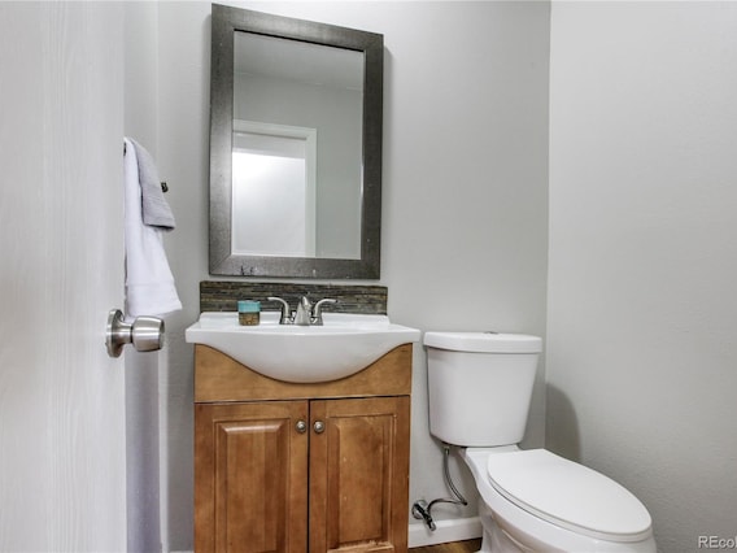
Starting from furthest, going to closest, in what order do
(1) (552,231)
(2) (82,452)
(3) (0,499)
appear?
(1) (552,231)
(2) (82,452)
(3) (0,499)

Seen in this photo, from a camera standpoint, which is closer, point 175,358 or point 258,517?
point 258,517

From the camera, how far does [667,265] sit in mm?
1312

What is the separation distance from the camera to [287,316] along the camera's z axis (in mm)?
1471

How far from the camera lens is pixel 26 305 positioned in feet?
0.91

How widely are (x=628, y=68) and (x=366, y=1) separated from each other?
38.8 inches

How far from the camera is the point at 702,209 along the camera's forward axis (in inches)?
48.2

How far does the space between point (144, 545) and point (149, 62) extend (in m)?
1.46

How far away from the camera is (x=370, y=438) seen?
1254 mm

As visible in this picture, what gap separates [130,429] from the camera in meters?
1.03

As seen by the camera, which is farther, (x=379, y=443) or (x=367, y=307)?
(x=367, y=307)

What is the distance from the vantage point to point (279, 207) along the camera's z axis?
155 cm

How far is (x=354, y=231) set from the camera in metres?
1.61

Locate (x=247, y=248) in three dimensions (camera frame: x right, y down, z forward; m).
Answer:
(-0.44, -0.10, 1.51)

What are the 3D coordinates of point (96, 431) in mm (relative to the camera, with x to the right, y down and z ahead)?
(-262, 149, 403)

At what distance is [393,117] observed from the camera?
1.65 m

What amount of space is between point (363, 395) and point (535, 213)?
1126 mm

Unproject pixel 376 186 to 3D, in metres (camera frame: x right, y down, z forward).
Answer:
(0.03, -0.35, 1.61)

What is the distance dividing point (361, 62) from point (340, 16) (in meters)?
0.19

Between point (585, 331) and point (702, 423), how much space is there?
48cm

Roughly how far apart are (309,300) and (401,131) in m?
0.76

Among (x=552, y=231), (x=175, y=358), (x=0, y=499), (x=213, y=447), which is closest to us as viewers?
(x=0, y=499)

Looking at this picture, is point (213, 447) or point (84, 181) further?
point (213, 447)
